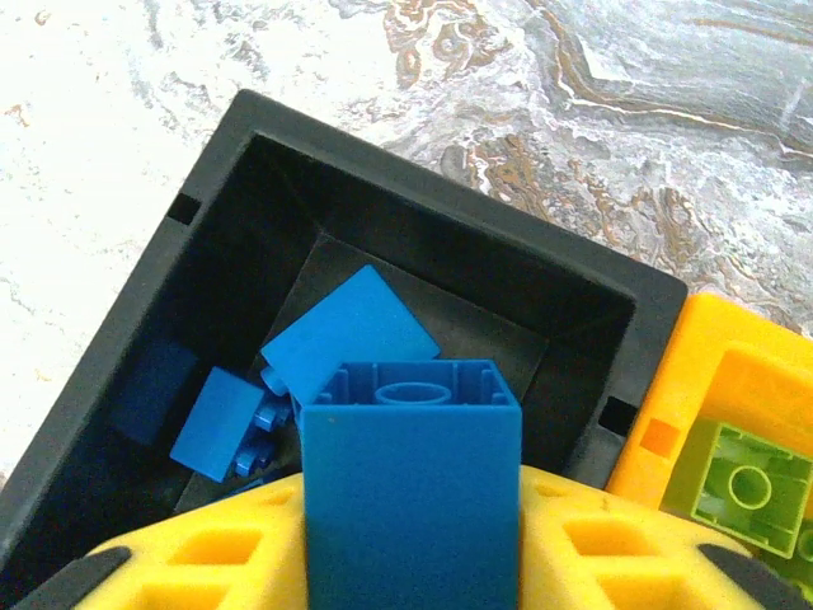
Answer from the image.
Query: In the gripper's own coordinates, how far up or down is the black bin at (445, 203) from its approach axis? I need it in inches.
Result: Shift 1.7in up.
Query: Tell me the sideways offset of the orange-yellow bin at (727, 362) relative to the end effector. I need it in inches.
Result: About 3.0in right.
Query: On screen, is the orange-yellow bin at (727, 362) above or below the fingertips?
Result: In the picture, the orange-yellow bin at (727, 362) is above the fingertips.
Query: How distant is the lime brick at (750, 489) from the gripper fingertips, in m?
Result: It measures 0.127m.
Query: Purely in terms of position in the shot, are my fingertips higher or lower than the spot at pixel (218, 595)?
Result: The fingertips are higher in the shot.
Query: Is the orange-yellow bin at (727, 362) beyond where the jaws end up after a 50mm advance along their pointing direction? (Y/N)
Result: N.
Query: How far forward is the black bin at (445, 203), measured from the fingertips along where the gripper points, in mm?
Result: Approx. 49mm.
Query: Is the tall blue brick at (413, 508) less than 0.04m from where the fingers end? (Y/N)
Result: Y.
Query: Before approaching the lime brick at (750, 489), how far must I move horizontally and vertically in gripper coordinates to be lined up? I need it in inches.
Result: Go 4.2in right and 1.9in down.
